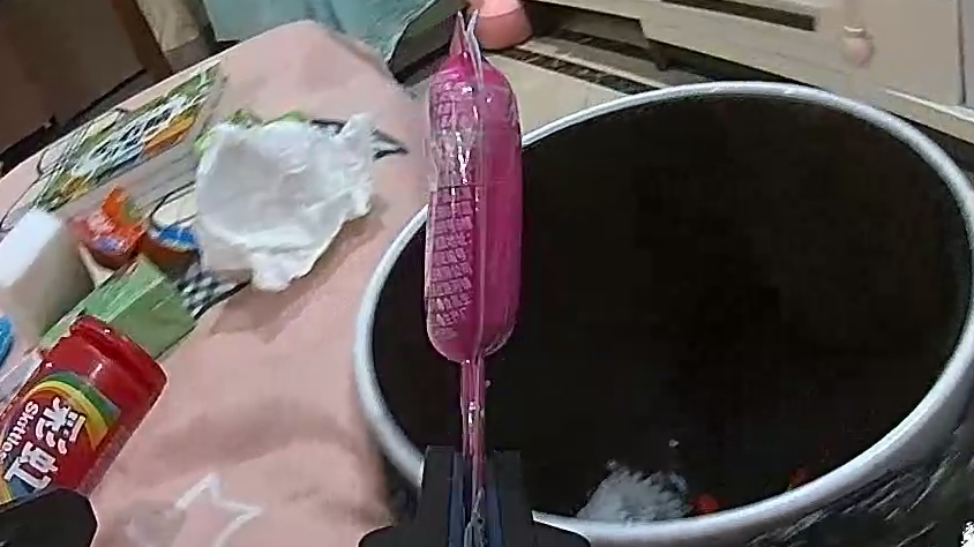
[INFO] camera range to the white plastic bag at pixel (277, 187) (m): 0.309
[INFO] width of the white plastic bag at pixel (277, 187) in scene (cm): 8.0
